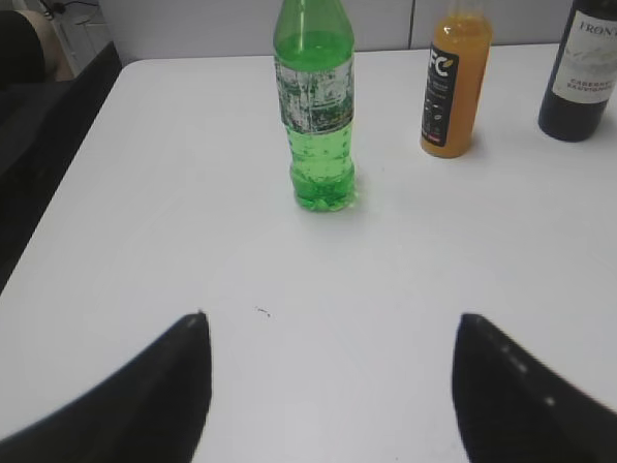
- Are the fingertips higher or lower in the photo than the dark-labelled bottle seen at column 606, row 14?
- In the photo, the fingertips appear lower than the dark-labelled bottle seen at column 606, row 14.
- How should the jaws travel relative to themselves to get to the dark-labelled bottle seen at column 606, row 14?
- 9 in to the right, 3 in up and 13 in forward, relative to the hand.
